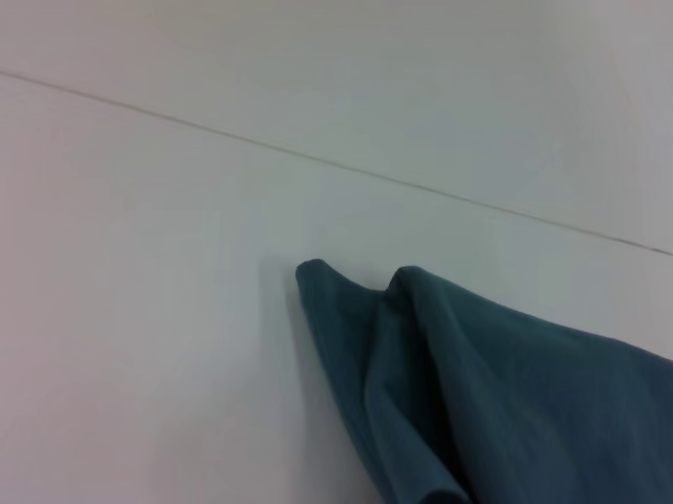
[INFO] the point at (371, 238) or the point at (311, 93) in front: point at (371, 238)
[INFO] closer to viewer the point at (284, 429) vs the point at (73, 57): point at (284, 429)
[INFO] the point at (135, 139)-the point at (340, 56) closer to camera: point at (135, 139)
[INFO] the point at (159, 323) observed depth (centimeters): 24
